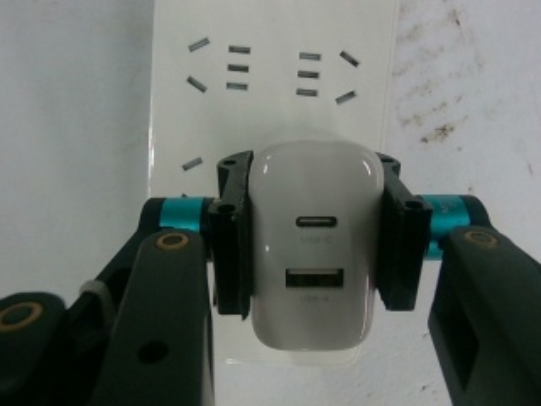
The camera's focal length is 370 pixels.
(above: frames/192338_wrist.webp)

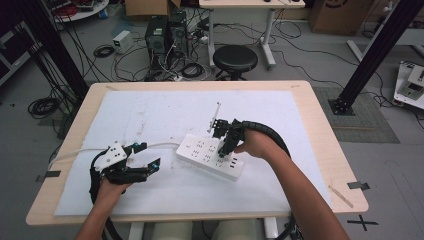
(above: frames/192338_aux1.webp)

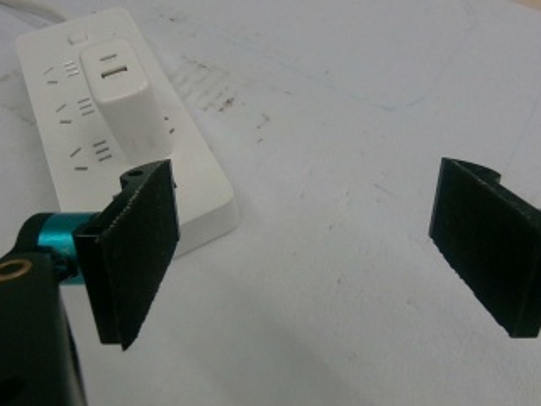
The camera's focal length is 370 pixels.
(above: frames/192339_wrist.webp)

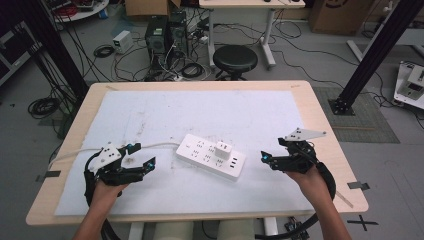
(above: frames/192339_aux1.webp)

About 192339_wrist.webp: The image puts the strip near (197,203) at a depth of 195 mm.
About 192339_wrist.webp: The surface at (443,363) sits 179 mm from the camera.
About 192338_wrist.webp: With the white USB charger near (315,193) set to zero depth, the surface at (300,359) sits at 48 mm.
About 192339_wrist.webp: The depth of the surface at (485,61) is 297 mm.
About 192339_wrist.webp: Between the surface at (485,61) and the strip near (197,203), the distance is 265 mm.
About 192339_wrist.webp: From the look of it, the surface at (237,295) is 199 mm from the camera.
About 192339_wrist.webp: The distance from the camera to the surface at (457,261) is 97 mm.
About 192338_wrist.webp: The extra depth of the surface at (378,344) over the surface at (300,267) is 81 mm.
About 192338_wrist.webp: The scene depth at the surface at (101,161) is 163 mm.
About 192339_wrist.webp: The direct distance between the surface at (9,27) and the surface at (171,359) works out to 339 mm.
